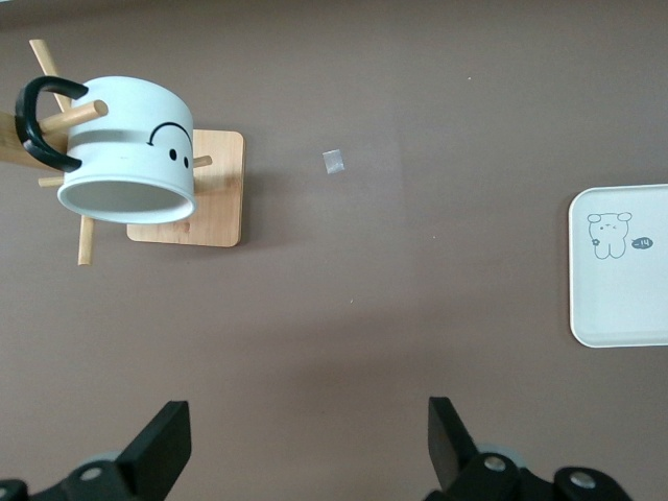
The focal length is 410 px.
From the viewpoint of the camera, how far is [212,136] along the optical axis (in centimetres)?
55.8

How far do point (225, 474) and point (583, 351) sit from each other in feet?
1.78

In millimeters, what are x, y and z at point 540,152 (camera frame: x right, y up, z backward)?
(277, 140, -549)

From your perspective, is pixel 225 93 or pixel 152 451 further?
pixel 225 93

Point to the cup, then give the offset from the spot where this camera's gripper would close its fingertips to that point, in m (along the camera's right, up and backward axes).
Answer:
(130, 151), offset (-0.131, 0.133, -0.111)

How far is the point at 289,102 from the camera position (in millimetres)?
558

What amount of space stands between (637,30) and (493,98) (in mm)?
206

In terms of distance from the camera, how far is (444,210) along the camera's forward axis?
1.832 feet

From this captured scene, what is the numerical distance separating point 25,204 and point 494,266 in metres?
0.68

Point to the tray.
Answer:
[626,303]

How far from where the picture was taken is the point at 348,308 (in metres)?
0.57

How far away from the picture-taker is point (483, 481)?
0.10 metres

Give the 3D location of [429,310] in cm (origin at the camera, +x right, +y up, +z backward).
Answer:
(12.9, -7.8, -56.7)

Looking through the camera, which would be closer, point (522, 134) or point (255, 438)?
point (522, 134)

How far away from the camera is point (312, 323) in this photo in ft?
1.88

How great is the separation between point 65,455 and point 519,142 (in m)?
0.80

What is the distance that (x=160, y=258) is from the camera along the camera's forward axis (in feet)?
1.89

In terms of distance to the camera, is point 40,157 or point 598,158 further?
point 598,158

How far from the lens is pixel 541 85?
54.4 centimetres
